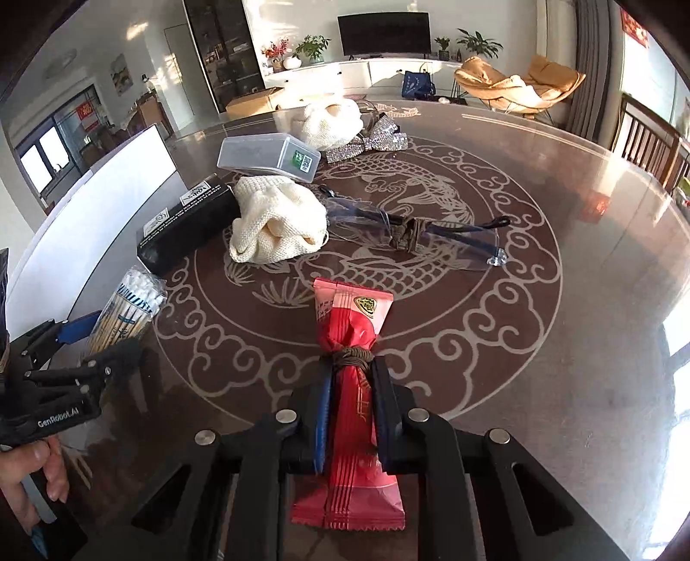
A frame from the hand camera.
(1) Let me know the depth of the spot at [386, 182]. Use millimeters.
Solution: 226 mm
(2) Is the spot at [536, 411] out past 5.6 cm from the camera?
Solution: yes
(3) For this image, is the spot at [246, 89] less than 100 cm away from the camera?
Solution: no
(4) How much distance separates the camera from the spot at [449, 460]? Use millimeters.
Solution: 56 mm
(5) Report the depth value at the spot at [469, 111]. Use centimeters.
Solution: 35.0 cm
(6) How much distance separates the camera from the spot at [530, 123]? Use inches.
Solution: 12.7 in
